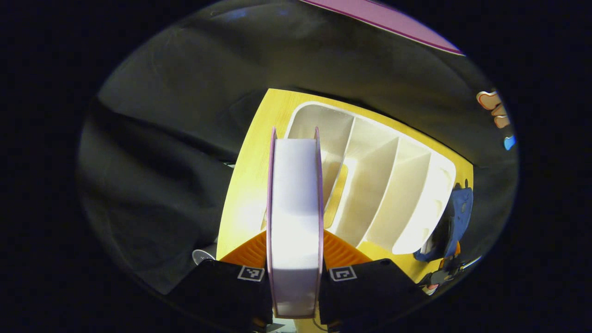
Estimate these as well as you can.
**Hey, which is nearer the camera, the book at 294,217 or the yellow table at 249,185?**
The book, it seems.

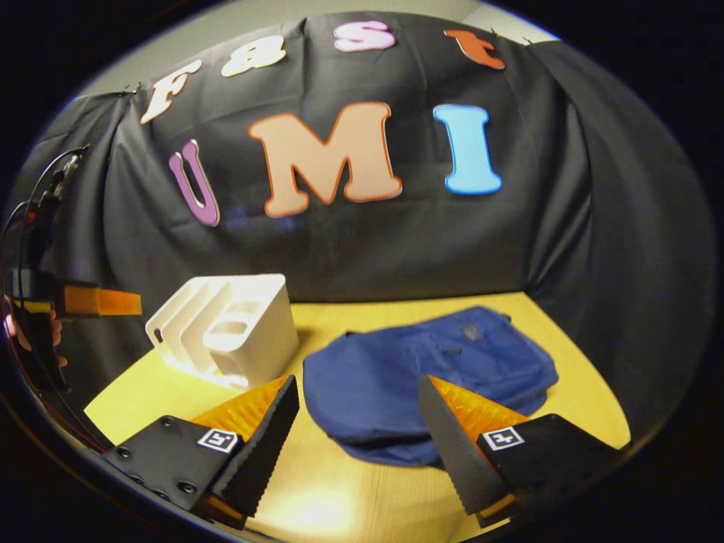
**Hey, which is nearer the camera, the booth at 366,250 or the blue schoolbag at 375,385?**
The blue schoolbag, it seems.

